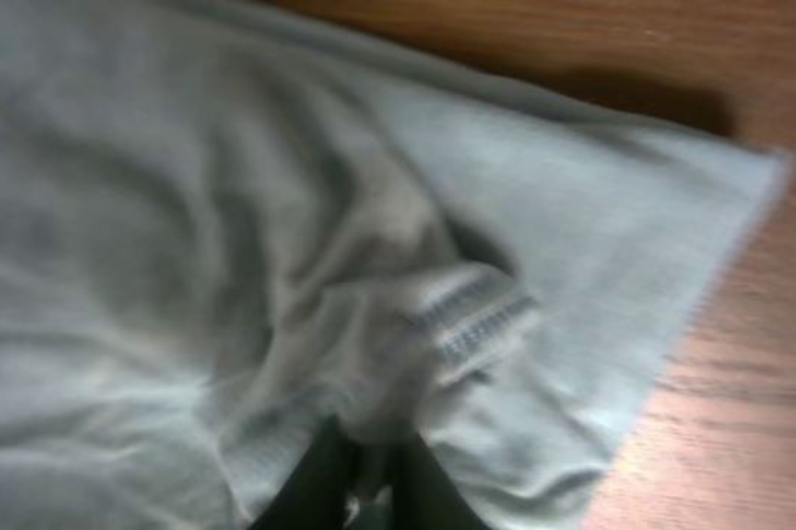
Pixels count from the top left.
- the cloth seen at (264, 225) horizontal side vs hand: left
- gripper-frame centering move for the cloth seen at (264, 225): left by 2.6 cm; up by 2.9 cm
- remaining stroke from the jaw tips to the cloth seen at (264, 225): 4.2 cm
